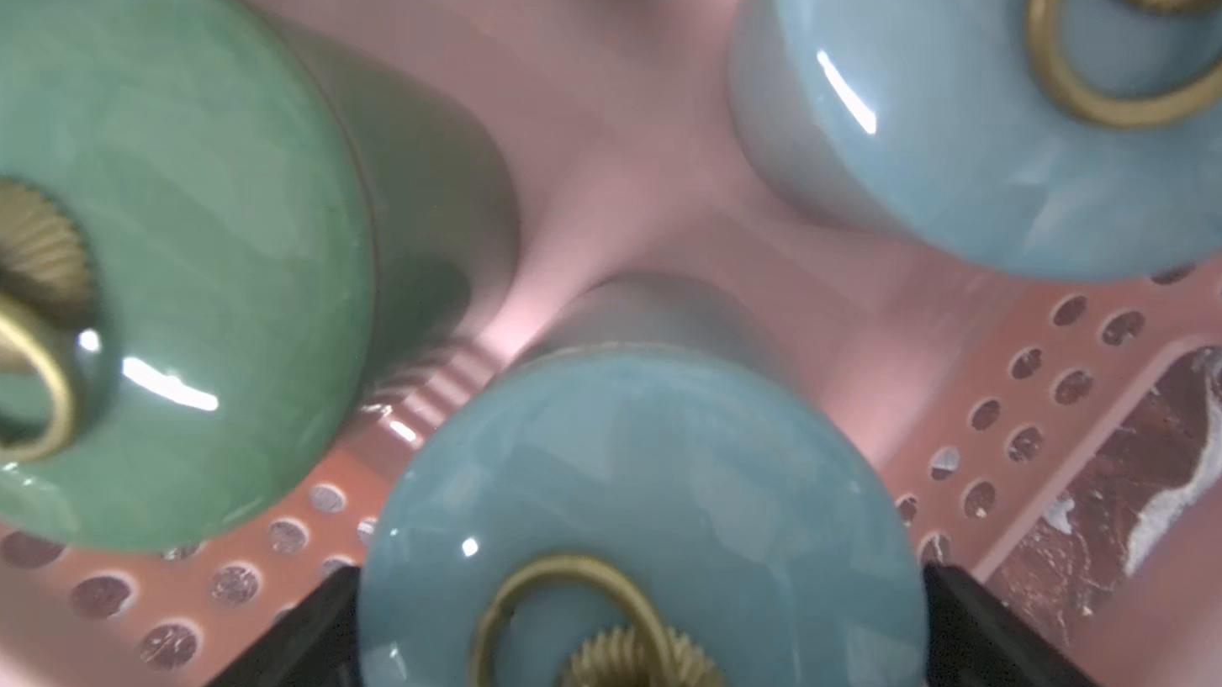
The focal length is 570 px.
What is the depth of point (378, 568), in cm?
7.6
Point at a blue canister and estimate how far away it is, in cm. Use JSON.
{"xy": [633, 508], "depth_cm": 7.1}
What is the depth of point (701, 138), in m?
0.15
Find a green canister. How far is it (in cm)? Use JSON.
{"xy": [173, 218], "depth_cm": 6.9}
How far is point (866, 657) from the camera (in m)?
0.07
